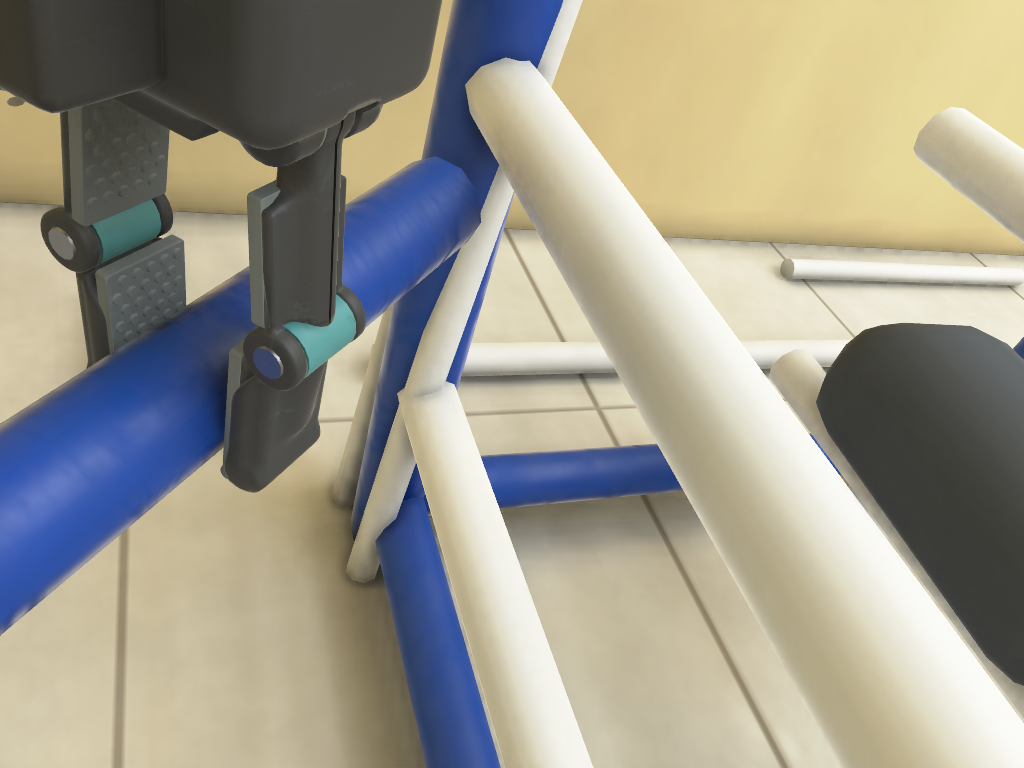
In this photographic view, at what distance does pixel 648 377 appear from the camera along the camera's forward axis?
19.7cm

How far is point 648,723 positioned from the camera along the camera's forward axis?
18.58 inches

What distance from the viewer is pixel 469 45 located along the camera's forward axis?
30.2cm

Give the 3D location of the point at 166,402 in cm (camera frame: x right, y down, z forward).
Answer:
(-7.7, 0.4, 17.7)

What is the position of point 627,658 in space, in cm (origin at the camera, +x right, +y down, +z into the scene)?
(7.3, 17.4, 50.1)

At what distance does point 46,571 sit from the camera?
6.13 inches

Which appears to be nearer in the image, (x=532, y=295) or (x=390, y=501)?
(x=390, y=501)

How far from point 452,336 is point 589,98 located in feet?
1.55

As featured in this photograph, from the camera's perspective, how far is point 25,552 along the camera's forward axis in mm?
151

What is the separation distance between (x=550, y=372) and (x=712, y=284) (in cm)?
29.2

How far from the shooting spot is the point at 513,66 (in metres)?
0.30

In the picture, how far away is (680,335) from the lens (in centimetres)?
19.6

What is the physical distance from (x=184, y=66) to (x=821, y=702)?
0.504 feet

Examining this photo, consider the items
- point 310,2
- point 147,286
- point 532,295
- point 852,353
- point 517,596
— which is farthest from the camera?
point 532,295

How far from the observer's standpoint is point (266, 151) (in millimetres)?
138

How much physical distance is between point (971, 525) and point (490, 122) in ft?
0.90

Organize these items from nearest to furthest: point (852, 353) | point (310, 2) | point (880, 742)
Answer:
point (310, 2), point (880, 742), point (852, 353)

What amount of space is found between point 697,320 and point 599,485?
1.154ft

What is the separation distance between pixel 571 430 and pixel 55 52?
21.90 inches

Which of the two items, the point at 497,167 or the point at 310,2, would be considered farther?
the point at 497,167

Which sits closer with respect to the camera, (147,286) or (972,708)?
(972,708)

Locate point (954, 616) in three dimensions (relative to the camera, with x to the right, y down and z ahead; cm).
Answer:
(23.0, 12.1, 41.1)

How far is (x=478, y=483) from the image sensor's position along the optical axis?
1.208ft
